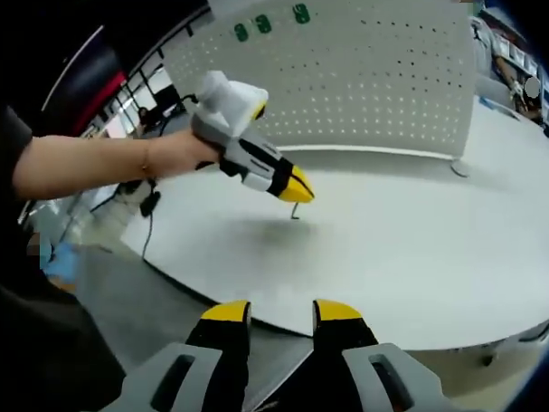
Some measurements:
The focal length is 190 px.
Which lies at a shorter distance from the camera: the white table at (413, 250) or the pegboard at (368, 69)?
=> the white table
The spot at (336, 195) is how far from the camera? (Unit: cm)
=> ~33.0 centimeters
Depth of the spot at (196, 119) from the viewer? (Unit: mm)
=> ~182 millimeters
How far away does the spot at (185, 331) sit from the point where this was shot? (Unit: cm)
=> ~24.0 centimeters
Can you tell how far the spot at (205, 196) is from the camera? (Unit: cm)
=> ~45.9 centimeters
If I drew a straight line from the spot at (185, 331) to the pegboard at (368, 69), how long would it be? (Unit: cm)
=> ~55.1 centimeters
